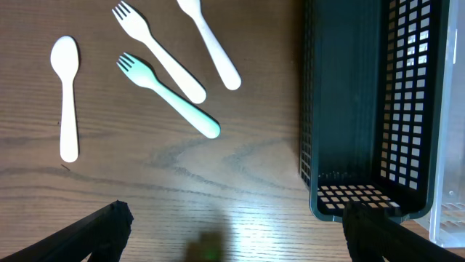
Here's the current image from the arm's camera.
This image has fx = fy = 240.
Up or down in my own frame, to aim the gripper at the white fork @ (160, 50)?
It's up in the gripper's frame.
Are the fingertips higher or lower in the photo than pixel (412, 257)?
In the photo, the fingertips appear higher than pixel (412, 257).
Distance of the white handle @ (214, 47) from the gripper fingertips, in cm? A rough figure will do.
About 25 cm straight-line.
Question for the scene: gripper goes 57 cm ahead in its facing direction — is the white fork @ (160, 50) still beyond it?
no
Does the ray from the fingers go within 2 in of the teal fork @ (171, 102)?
no
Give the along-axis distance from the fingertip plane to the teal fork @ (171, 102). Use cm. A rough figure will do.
22 cm ahead.
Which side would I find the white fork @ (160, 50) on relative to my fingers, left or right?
Confirmed: left.
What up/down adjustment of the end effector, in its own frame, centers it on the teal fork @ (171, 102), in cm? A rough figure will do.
The gripper should go 3 cm down.
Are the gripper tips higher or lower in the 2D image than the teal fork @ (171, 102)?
In the 2D image, the gripper tips appear lower than the teal fork @ (171, 102).
